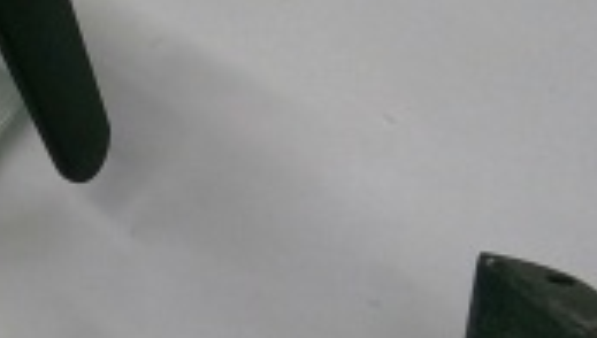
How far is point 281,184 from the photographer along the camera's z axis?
168 millimetres

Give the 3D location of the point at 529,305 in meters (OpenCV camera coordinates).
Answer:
(0.025, 0.015, 0.088)

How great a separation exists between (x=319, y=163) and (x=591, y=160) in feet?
0.187

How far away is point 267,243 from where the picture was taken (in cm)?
15.7

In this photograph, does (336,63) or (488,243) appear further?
(336,63)

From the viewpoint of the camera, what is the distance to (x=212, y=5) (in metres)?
0.211

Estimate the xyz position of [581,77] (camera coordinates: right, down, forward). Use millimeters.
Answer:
(64, -21, 194)

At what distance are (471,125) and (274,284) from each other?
0.062m

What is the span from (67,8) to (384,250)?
0.078 m

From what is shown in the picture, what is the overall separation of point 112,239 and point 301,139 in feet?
0.164

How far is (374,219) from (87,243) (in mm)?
60

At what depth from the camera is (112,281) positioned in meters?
0.148

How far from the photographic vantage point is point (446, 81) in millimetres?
192

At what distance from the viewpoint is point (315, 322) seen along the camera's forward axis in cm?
14.4

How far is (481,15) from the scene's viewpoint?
0.210m

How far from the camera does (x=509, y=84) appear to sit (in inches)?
7.54

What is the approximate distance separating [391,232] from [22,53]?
8.2cm

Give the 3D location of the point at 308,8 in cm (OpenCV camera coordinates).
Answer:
(0.2, -4.3, 21.0)

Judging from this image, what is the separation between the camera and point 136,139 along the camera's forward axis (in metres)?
0.175
